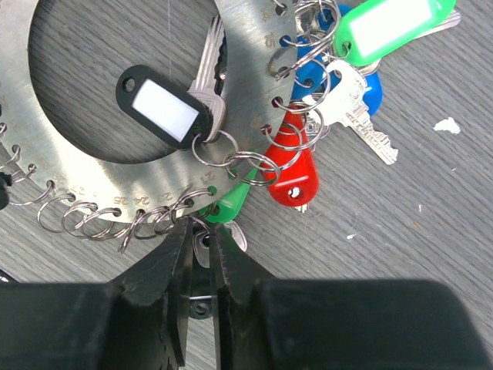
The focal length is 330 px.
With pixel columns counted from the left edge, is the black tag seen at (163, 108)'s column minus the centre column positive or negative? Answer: Negative
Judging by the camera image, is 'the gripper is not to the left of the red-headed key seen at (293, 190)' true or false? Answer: False
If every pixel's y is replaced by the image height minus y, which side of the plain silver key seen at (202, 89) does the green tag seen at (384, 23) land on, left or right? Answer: Right
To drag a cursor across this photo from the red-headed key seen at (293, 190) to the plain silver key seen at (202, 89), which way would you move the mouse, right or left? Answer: Left
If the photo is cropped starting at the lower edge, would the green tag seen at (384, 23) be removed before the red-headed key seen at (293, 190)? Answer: No
